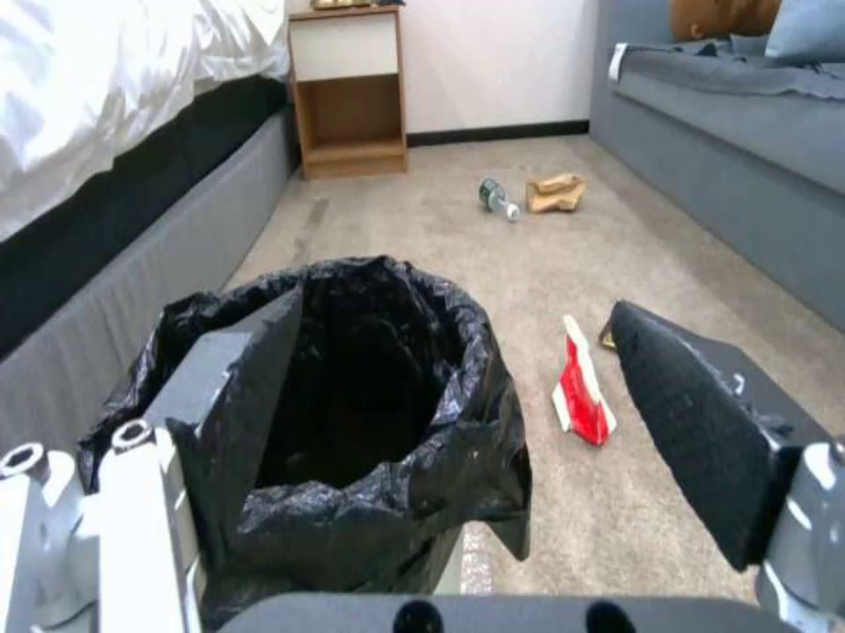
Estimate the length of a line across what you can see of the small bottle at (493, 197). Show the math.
Real size ≈ 14.7 cm
Endpoints: (481, 182), (513, 222)
Size in the image = √((513 - 481)² + (222 - 182)²) = 51 px
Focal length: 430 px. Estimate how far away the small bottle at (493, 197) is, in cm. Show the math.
Depth = focal length × real size / size in the image = 430 × 14.7 / 51 = 123.9 cm
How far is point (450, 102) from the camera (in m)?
1.868
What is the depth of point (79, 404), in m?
0.607
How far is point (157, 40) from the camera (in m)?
0.742
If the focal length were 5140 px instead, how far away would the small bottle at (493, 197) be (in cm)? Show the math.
Depth = focal length × real size / size in the image = 5140 × 14.7 / 51 = 1481.5 cm
